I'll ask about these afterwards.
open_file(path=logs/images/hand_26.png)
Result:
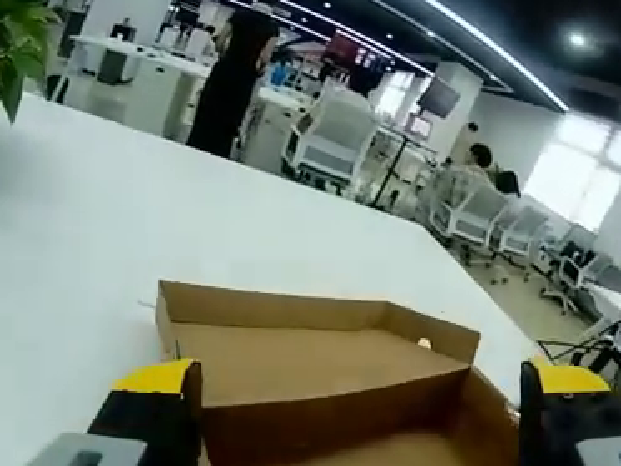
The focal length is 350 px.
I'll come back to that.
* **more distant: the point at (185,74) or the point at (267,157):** The point at (267,157).
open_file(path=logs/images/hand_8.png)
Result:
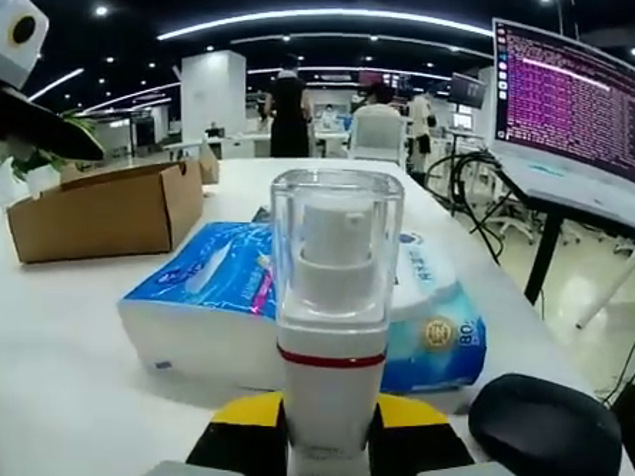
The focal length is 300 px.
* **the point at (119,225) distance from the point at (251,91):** 6.52 meters.
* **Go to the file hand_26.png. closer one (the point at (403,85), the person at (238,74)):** The person at (238,74).
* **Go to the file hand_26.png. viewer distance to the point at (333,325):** 0.42 meters.
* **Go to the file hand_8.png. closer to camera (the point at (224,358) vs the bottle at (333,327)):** The bottle at (333,327).
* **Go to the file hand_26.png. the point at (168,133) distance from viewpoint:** 2.93 meters.
